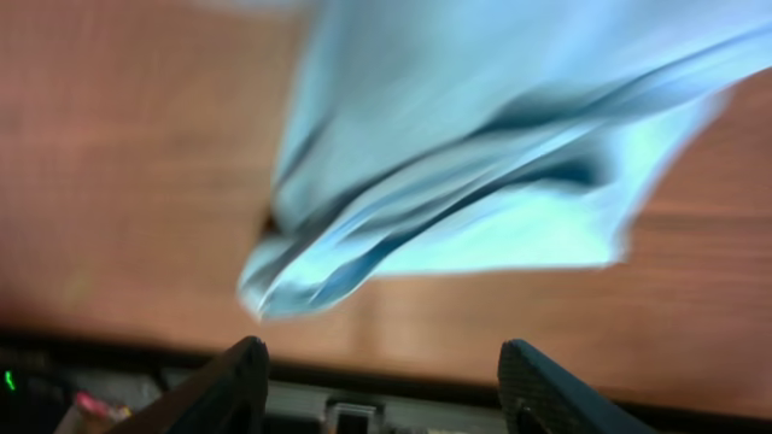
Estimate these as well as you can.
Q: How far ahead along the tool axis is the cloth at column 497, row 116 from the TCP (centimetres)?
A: Along the tool axis, the cloth at column 497, row 116 sits beyond the tool tip by 8 centimetres.
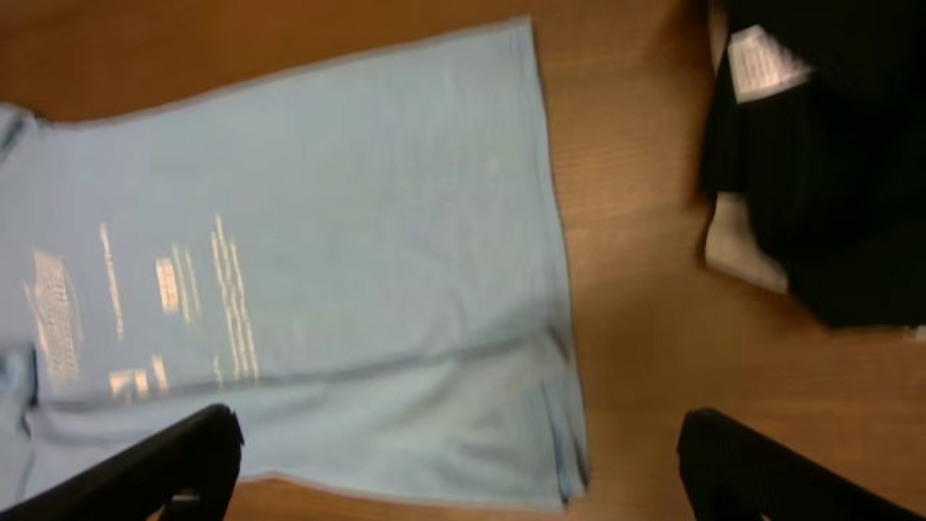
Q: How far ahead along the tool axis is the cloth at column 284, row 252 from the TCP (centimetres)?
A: Along the tool axis, the cloth at column 284, row 252 sits beyond the tool tip by 25 centimetres.
